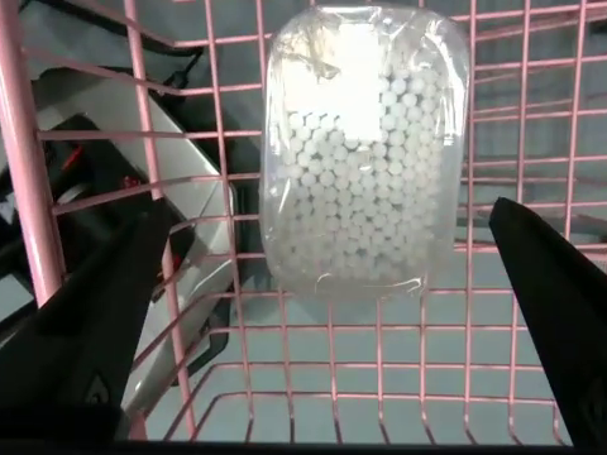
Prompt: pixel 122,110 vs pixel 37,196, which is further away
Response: pixel 122,110

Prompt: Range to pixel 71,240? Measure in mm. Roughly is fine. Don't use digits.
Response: seven hundred thirteen millimetres

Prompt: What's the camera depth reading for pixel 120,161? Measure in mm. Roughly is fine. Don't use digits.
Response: six hundred sixty-nine millimetres

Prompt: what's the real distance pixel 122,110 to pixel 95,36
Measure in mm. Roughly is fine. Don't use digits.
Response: two hundred ninety-two millimetres

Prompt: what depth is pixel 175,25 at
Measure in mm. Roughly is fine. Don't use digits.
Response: seven hundred seventy-six millimetres

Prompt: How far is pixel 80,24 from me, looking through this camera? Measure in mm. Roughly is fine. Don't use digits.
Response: eight hundred two millimetres

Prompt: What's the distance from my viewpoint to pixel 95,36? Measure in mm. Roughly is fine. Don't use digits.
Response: eight hundred five millimetres

